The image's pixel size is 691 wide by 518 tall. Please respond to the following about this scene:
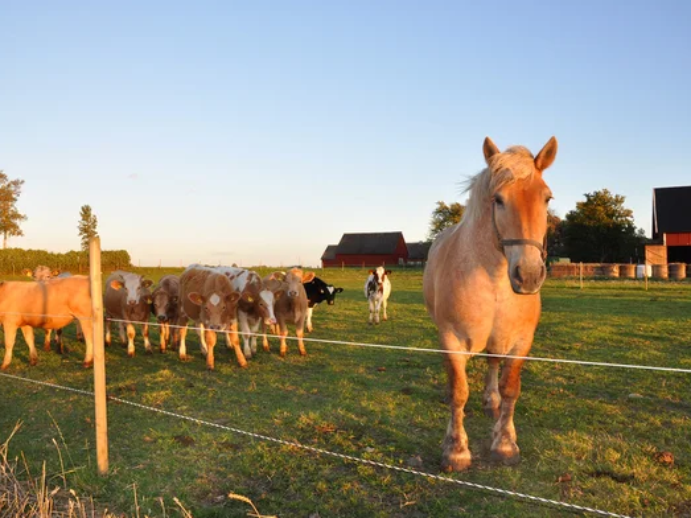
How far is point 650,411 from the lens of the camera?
20.2 feet

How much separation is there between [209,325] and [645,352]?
8302 millimetres

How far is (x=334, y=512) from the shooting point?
12.4 ft

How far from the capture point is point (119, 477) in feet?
14.5

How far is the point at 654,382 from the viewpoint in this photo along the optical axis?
744cm

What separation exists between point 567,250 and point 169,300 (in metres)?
47.9

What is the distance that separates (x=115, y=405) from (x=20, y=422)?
4.19 ft

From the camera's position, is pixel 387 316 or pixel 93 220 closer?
pixel 387 316

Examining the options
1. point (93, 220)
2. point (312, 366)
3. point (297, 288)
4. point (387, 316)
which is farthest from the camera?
point (93, 220)

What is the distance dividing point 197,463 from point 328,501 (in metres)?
1.46

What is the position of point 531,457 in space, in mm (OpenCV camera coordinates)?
(1733, 1851, 4710)

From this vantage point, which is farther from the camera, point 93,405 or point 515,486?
point 93,405

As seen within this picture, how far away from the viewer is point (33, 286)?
992 cm

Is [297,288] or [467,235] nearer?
[467,235]

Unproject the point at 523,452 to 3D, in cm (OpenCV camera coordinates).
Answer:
(171, 185, 484)

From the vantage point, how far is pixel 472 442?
5117 millimetres

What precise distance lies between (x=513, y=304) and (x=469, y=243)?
0.62 meters

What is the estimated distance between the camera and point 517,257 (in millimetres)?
3476

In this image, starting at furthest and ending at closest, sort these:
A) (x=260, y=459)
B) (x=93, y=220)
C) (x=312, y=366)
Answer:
1. (x=93, y=220)
2. (x=312, y=366)
3. (x=260, y=459)

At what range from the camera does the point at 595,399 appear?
6.67 m

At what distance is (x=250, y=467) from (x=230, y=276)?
7.11 m

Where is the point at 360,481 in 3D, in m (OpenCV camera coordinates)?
(0.12, 1.88, 4.26)

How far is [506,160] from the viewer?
3848 mm
